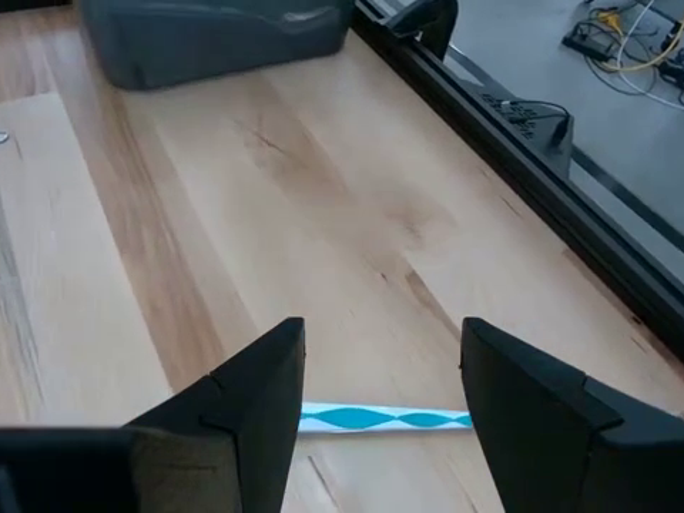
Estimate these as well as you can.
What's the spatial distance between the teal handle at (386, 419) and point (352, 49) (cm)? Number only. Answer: 29.3
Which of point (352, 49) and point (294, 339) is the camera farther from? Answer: point (352, 49)
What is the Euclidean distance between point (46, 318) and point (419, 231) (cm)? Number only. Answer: 18.9
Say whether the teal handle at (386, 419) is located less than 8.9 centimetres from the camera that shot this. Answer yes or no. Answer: no
